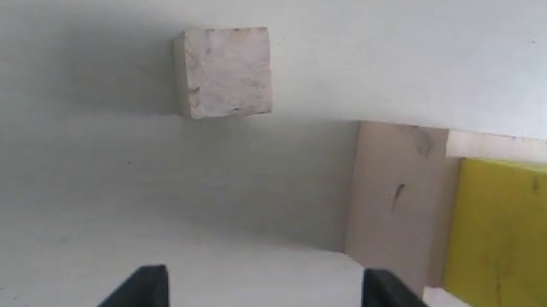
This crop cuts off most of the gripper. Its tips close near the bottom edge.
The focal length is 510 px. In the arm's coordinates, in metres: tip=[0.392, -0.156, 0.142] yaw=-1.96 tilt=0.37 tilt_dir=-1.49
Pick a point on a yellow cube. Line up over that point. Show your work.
Yellow cube: at (520, 236)
Spot straight below the gripper: (169, 173)
Gap right in the image ≈ 0.112 m
Gap up in the image ≈ -0.008 m
Image right, in the arm's axes = (cos(yaw), sin(yaw)) = (cos(-1.96), sin(-1.96)) = (-0.379, -0.925)
Image up, in the arm's axes = (-sin(yaw), cos(yaw)) = (0.925, -0.379)
Move = gap right × image right + gap up × image up = 0.112 × (-0.379, -0.925) + (-0.008) × (0.925, -0.379) = (-0.050, -0.101) m
New position = tip + move = (0.392, -0.156) + (-0.050, -0.101) = (0.342, -0.257) m
Length of the move = √((-0.050)² + (-0.101)²) = 0.113 m
Already lined up (within 0.02 m)? 0.113 ≥ 0.02, so no
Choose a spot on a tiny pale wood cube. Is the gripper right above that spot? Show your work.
Tiny pale wood cube: at (222, 64)
Spot straight below the gripper: (169, 173)
Gap right in the image ≈ 0.020 m
Gap up in the image ≈ 0.056 m
Image right, in the arm's axes = (cos(yaw), sin(yaw)) = (cos(-1.96), sin(-1.96)) = (-0.379, -0.925)
Image up, in the arm's axes = (-sin(yaw), cos(yaw)) = (0.925, -0.379)
Move = gap right × image right + gap up × image up = 0.020 × (-0.379, -0.925) + 0.056 × (0.925, -0.379) = (0.044, -0.040) m
New position = tip + move = (0.392, -0.156) + (0.044, -0.040) = (0.436, -0.196) m
Length of the move = √(0.044² + (-0.040)²) = 0.059 m
Lined up (within 0.02 m)? 0.059 ≥ 0.02, so no
